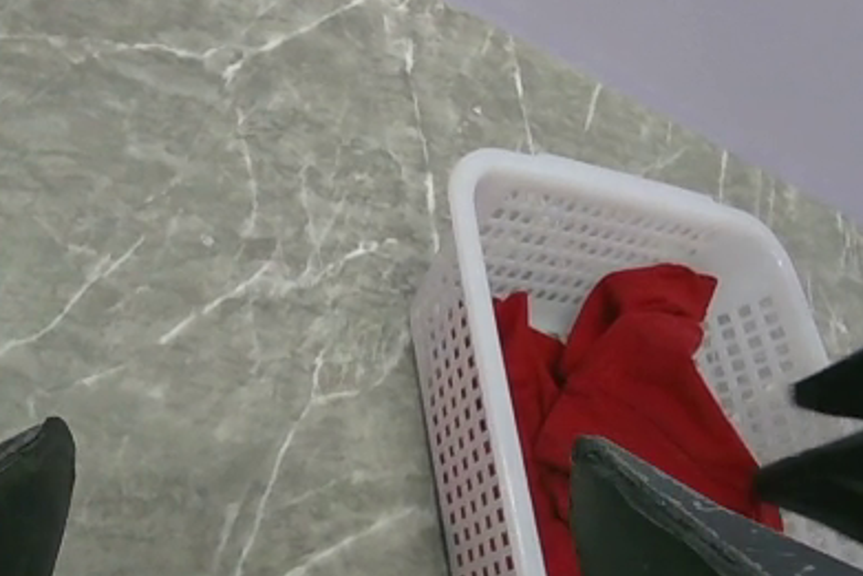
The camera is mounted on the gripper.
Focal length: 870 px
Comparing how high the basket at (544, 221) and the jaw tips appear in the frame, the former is higher.
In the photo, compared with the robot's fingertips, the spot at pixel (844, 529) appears lower.
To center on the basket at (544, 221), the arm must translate right.
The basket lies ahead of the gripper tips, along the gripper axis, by 27cm.
